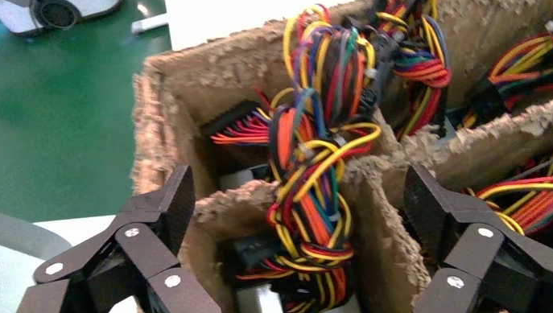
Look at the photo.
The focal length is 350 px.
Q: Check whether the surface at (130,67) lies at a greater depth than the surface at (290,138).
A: yes
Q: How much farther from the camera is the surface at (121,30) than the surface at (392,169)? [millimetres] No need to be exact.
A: 1636
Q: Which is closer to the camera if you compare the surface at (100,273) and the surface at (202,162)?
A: surface at (100,273)
